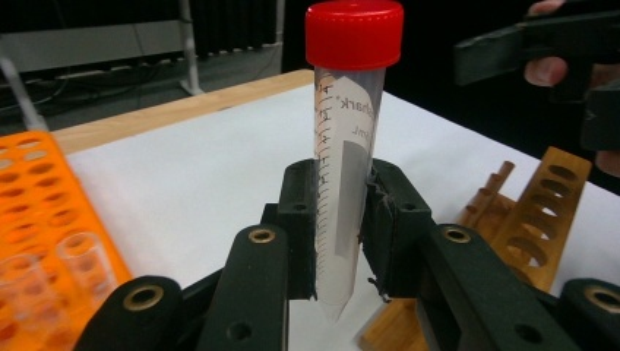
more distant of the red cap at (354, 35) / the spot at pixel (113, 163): the spot at pixel (113, 163)
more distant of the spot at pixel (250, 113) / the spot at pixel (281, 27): the spot at pixel (281, 27)
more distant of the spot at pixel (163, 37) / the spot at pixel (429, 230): the spot at pixel (163, 37)
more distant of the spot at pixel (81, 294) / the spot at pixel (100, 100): the spot at pixel (100, 100)
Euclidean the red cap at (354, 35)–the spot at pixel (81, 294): 0.202 m
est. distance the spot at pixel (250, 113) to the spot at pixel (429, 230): 0.415 m
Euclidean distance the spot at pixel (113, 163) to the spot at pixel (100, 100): 1.626 m
